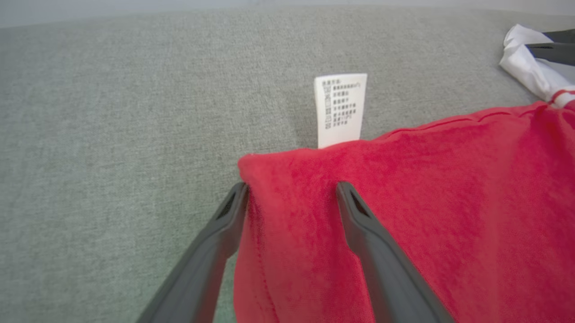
Between the surface at <302, 116> and the white care label seen at <340, 110>, the greater distance from the camera belongs to the surface at <302, 116>.
Between the surface at <293, 20> and the surface at <148, 245>, the greater distance from the camera belongs to the surface at <293, 20>.
Between the surface at <158, 81> and the surface at <421, 260>, the greater distance from the camera belongs to the surface at <158, 81>.
Between the surface at <493, 13> and the surface at <493, 274>, the greater distance from the camera belongs to the surface at <493, 13>.
The surface at <293, 20> and the white care label seen at <340, 110> are 12.9 centimeters apart.
